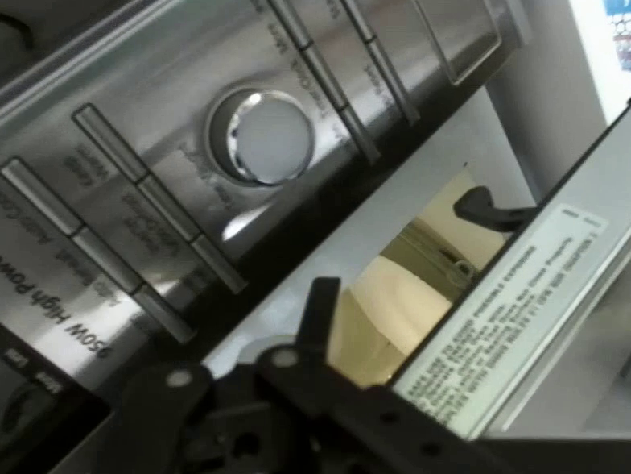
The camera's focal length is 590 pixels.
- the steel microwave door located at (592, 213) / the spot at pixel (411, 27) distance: 87 millimetres
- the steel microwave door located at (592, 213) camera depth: 163 millimetres
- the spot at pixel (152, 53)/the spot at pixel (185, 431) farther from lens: the spot at pixel (152, 53)
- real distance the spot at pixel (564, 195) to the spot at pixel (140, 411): 131 millimetres
